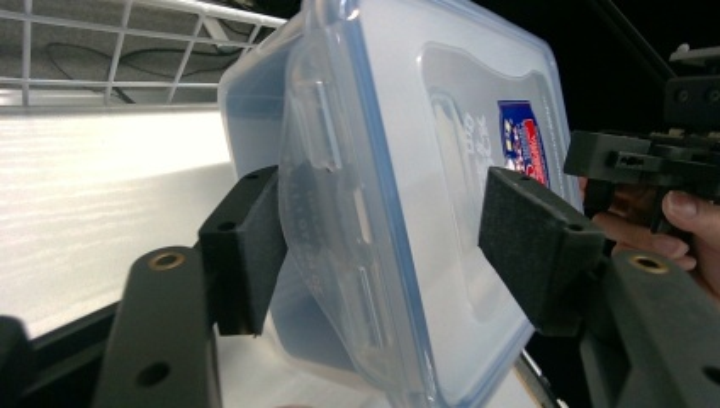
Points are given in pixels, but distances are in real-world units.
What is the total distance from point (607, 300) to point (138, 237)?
33.8 centimetres

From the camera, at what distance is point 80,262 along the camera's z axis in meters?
0.28

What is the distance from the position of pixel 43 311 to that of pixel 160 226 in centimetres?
10.2

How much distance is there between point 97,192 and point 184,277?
0.31 meters

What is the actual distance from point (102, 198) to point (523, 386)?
0.56 metres

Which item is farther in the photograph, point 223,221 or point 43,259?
point 43,259

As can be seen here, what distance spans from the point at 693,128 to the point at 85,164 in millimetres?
462

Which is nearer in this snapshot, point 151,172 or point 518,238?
point 518,238

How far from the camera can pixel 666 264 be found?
0.07 metres

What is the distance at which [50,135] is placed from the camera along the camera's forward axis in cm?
31.0

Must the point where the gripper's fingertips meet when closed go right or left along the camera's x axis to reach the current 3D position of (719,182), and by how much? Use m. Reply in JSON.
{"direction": "right", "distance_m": 0.181}

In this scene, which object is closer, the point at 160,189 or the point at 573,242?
the point at 573,242

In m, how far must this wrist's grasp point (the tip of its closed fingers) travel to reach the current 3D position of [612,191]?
0.23

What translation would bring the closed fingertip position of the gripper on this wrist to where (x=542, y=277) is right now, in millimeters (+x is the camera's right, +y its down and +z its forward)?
(32, 15, -28)

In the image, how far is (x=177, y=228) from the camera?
0.34m

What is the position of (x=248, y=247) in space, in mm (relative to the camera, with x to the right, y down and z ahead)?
(-24, 9, 80)

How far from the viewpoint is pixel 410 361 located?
11.3 cm

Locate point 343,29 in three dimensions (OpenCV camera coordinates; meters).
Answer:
(-0.004, -0.045, 0.095)

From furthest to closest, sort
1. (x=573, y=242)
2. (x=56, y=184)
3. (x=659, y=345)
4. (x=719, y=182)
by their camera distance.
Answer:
(x=56, y=184), (x=719, y=182), (x=573, y=242), (x=659, y=345)

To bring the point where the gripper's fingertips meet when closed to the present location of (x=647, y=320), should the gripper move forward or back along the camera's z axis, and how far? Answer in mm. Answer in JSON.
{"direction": "back", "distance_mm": 53}

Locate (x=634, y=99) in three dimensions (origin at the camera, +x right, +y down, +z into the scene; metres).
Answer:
(0.668, -0.256, 0.891)

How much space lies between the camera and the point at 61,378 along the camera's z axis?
0.188 feet

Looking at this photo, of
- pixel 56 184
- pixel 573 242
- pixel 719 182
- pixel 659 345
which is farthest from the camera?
pixel 56 184

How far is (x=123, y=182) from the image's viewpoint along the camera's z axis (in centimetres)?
32.8

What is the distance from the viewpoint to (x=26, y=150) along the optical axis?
292 mm

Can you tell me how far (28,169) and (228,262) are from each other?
0.31 m

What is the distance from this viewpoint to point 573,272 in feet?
0.26
